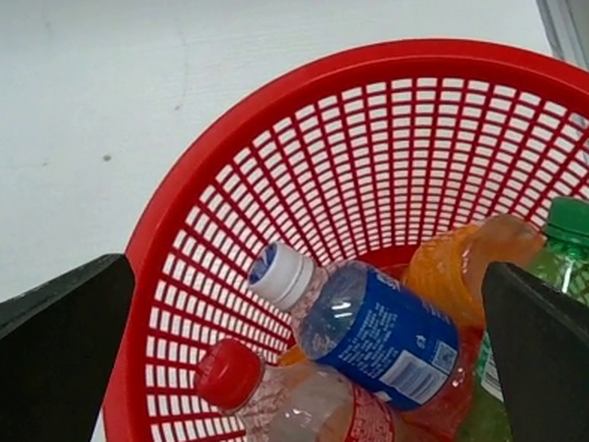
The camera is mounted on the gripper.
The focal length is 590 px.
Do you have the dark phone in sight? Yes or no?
no
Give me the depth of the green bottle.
24.9 cm
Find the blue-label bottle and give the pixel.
x=382, y=336
